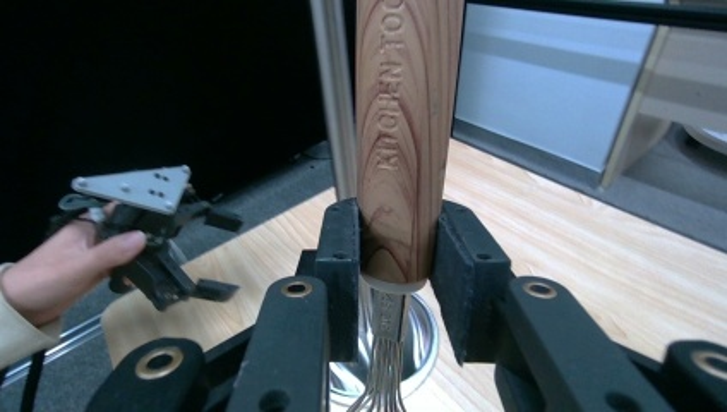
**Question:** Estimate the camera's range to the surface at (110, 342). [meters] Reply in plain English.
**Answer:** Measured from the camera, the surface at (110, 342) is 0.409 m away.

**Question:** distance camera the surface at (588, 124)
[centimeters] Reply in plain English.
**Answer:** Relative to the camera, the surface at (588, 124) sits at a depth of 136.8 cm.

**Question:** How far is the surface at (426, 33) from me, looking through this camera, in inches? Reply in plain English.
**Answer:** The surface at (426, 33) appears at a camera distance of 3.1 in.

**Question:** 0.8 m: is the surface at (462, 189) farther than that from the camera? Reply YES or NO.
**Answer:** NO

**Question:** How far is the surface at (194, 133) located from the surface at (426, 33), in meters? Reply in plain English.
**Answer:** The Euclidean distance from the surface at (194, 133) to the surface at (426, 33) measures 1.398 m.

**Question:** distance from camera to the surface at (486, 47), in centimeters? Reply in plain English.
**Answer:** The camera sees the surface at (486, 47) at a depth of 156.3 cm.

